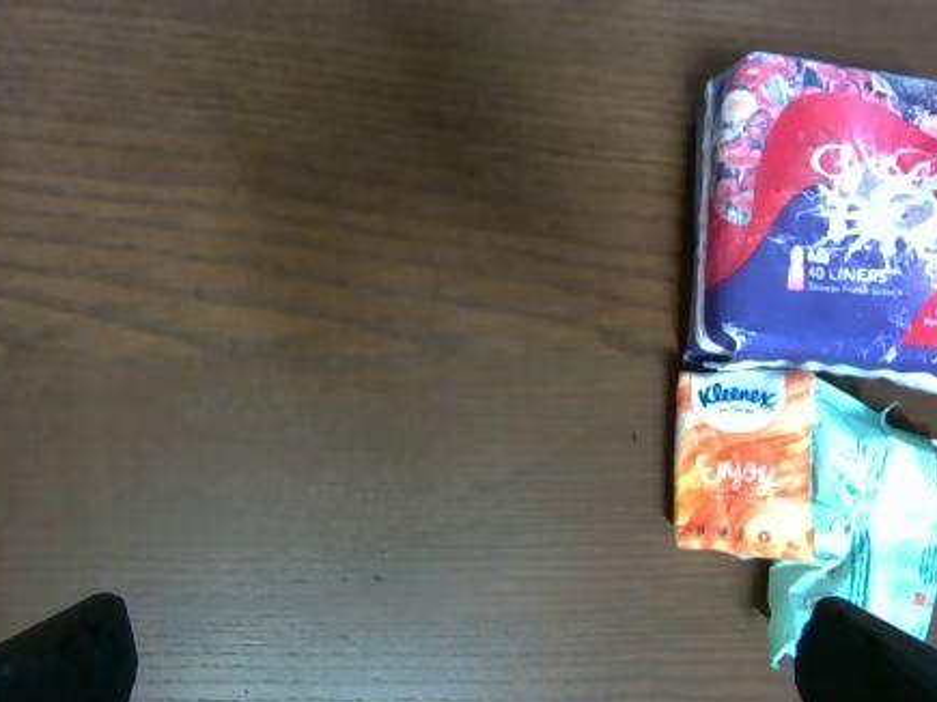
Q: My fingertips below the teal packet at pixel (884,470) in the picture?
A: yes
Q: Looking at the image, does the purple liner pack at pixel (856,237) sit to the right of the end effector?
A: yes
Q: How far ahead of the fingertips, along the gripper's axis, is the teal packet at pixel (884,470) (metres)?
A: about 0.171 metres
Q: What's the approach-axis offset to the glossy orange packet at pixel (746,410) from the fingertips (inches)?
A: about 7.0 inches
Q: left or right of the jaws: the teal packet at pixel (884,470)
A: right
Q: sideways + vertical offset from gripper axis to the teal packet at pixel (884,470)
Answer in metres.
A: 0.174 metres to the right, 0.083 metres down
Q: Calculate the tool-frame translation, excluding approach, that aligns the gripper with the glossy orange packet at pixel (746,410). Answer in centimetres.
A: 11.4 centimetres to the right, 5.9 centimetres down
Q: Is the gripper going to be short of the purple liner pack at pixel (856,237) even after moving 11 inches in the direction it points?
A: no
